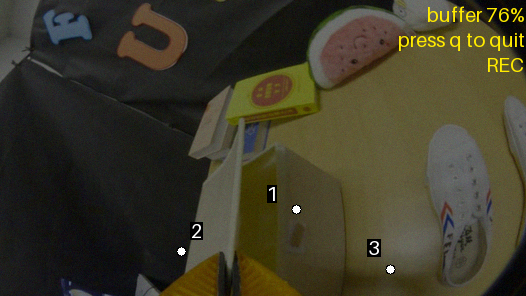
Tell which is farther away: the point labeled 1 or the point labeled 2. The point labeled 2
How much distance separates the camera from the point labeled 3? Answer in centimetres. 19.9 cm
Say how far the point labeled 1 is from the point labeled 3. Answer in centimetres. 18.6 cm
